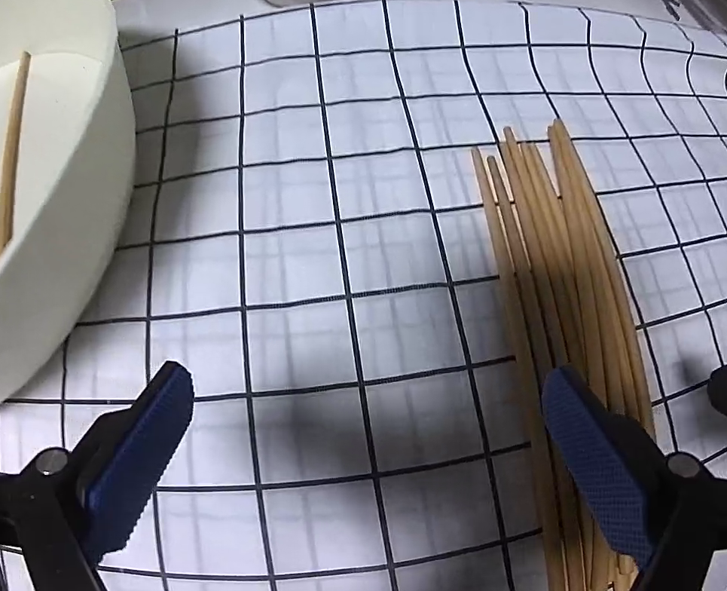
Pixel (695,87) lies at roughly 10.4 in from the camera.
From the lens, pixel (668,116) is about 10.0 in away.
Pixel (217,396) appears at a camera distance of 7.4 in.
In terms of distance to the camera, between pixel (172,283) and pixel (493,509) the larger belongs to pixel (172,283).
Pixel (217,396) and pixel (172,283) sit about 2.3 in from each other.
